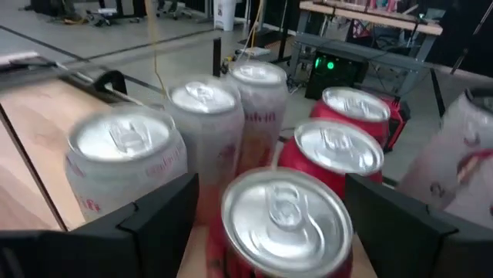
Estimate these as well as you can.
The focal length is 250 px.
### In order to align with the bright silver lid seen at (353,103), should the arm translate left or right?
Right.

### how far do my fingers have to go to hit the tall silver can seen at (257,77), each way
0 inches left, then 1 inch up, then 5 inches forward.

### In which lateral direction, left or right, does the red can seen at (331,150) sit relative to the gripper?
Right.

